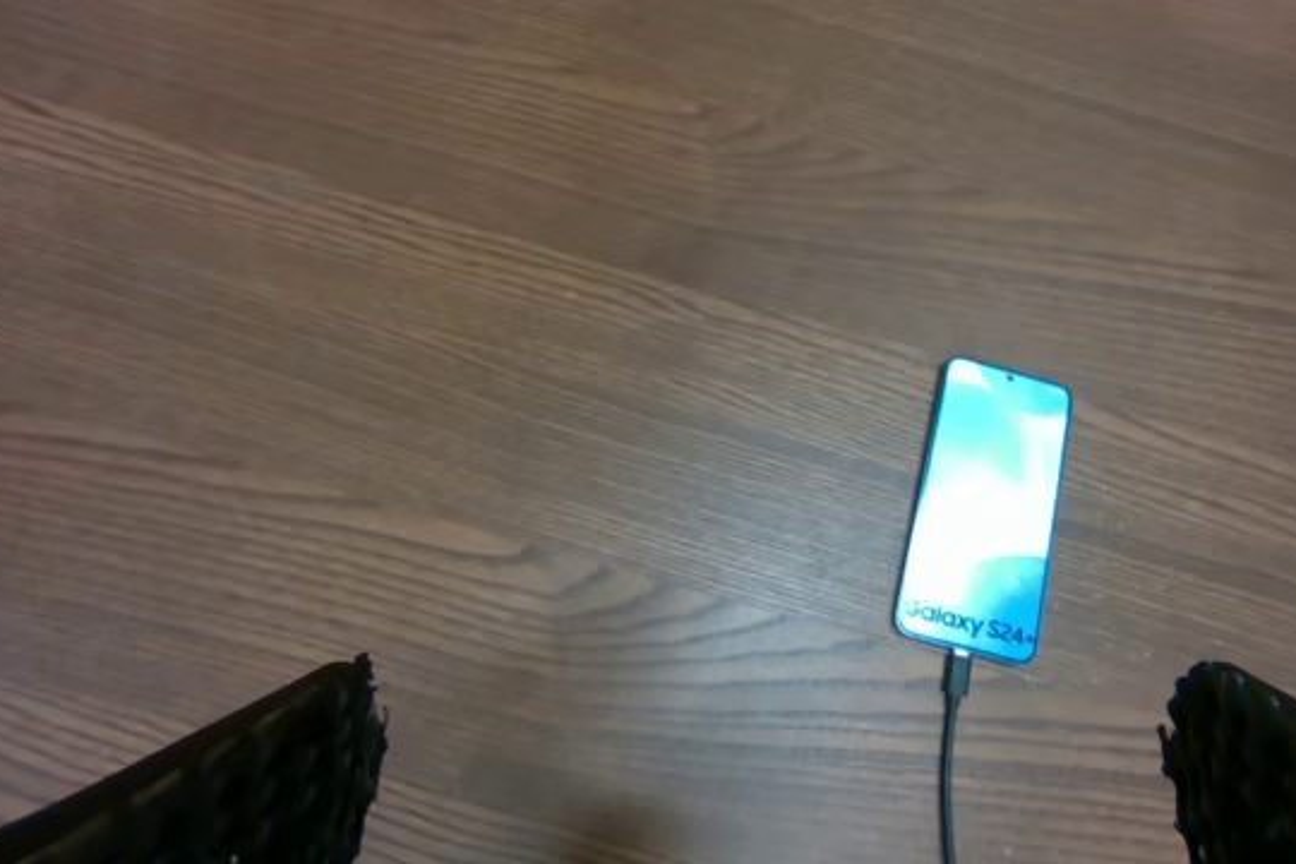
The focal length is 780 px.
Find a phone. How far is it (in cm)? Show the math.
Pixel: (973, 591)
Edge pixels: (962, 648), (1017, 373)
Apparent span = √((1017 - 962)² + (648 - 373)²) = 280 px
Actual span ≈ 15.5 cm
Distance = focal length · actual span / apparent span = 780 · 15.5 / 280 = 43.2 cm
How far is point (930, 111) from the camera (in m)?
0.496
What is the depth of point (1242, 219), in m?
0.499
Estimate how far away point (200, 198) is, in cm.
42.7
